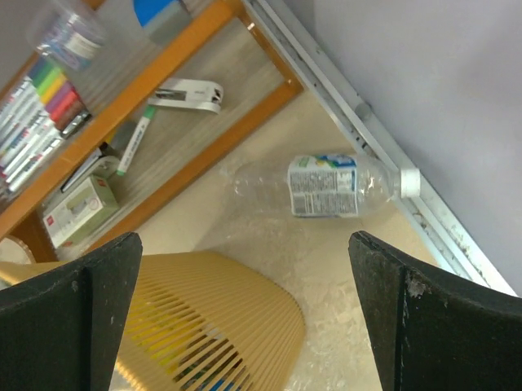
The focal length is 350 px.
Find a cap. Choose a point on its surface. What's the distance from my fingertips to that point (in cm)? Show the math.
Where the fingertips would meet: pixel (244, 237), depth ≈ 15.0 cm
Cap: pixel (410, 177), depth ≈ 41.0 cm
Forward = object depth − fingertip depth = 41.0 − 15.0 = 26.0 cm
Right of the fingertips ≈ 19.1 cm
Down from the fingertips ≈ -4.3 cm
Straight-line distance = √(forward² + right² + down²) = √(26.0² + 19.1² + (-4.3)²) = 32.5 cm
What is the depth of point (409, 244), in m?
0.40
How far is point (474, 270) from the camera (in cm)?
39.2
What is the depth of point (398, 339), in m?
0.10
